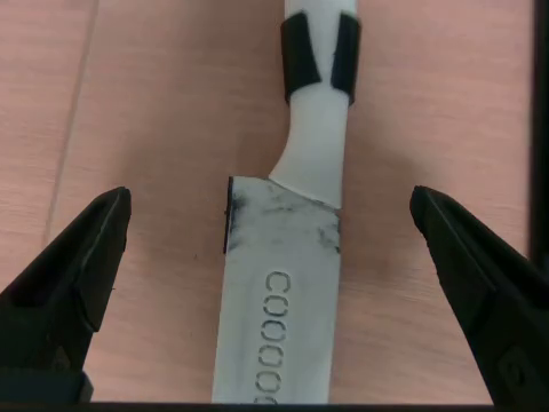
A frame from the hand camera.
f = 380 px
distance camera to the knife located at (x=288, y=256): 14.7 centimetres
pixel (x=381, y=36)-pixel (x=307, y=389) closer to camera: Pixel (x=307, y=389)
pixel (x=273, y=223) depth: 14.9 centimetres
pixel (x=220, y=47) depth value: 19.1 centimetres
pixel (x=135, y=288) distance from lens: 16.8 centimetres
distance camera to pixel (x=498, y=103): 18.9 centimetres
